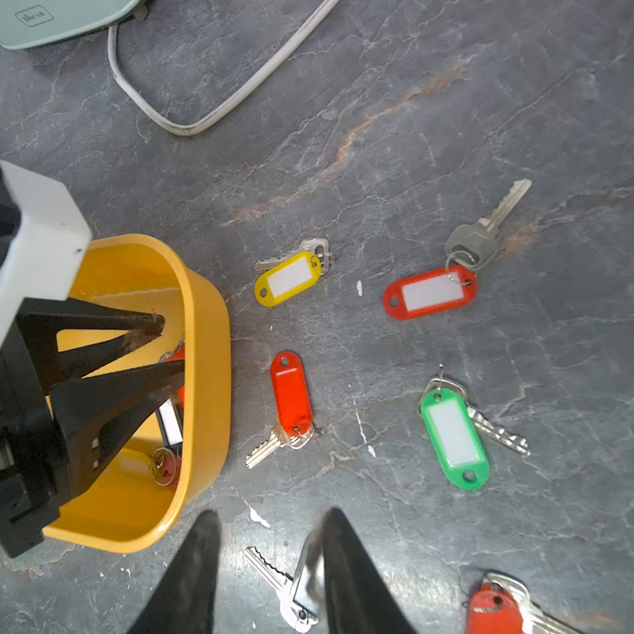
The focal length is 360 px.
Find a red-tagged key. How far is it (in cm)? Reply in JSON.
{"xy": [445, 289], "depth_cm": 19.7}
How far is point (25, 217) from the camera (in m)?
0.096
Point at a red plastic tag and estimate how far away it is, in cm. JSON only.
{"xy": [286, 368], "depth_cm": 22.9}
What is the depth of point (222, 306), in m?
0.231
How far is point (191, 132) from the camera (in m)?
0.279
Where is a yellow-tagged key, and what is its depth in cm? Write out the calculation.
Pixel: (293, 276)
Endpoints: (256, 296), (319, 261)
Apparent span = √((319 − 256)² + (296 − 261)²) = 72 px
True span ≈ 4.8 cm
Depth = focal length × true span / apparent span = 360 × 4.8 / 72 = 24.0 cm
